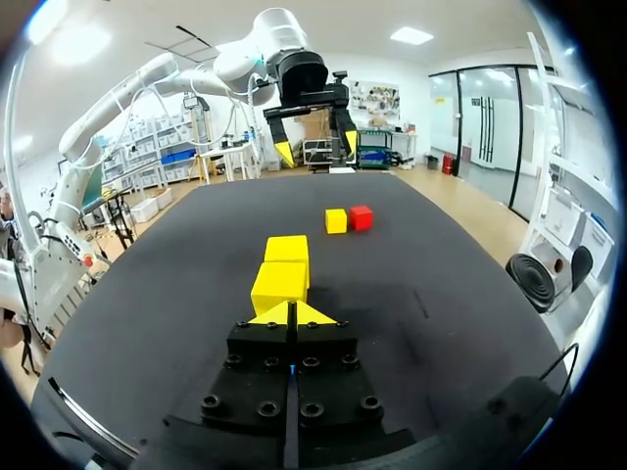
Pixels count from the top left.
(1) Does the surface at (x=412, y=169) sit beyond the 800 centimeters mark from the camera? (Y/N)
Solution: N
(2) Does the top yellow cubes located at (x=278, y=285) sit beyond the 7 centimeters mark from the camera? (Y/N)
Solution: Y
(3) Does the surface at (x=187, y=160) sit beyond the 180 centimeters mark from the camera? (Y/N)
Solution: Y
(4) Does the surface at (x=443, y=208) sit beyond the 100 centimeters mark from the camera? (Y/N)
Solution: Y
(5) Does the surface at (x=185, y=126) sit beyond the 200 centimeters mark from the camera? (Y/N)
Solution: Y
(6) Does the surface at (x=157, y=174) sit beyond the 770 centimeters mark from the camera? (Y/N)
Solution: N
